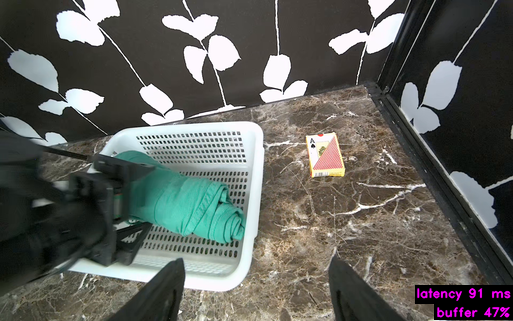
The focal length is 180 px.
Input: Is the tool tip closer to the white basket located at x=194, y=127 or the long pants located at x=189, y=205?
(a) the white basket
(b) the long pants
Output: b
